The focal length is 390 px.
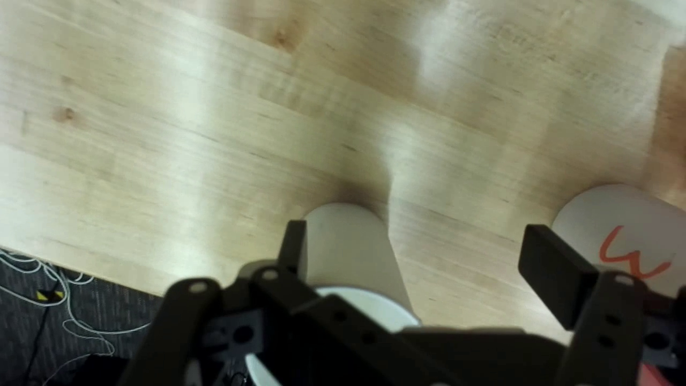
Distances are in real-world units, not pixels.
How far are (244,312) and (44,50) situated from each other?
0.614ft

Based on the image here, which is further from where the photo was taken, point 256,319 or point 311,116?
point 311,116

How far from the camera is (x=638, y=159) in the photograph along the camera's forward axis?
216 millimetres

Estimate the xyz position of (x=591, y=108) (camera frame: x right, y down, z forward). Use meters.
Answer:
(0.129, -0.044, 0.205)

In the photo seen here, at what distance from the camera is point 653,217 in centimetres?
18.3

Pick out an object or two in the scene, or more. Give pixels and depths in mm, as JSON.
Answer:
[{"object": "white paper cup", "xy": [348, 247], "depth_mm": 170}]

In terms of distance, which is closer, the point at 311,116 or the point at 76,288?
the point at 311,116

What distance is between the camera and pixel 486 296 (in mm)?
254

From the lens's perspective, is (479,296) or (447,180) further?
(479,296)

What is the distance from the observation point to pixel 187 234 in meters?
0.240

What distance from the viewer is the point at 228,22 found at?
0.190 m

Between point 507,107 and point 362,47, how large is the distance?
0.267 ft

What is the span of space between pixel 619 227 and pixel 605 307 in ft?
0.381

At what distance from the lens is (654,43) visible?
19.0cm

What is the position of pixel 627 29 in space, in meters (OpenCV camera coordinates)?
(0.135, -0.078, 0.188)

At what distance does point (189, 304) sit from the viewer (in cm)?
9.9

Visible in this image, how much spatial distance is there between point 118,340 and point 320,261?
2.203 m

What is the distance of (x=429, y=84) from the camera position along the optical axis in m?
0.200
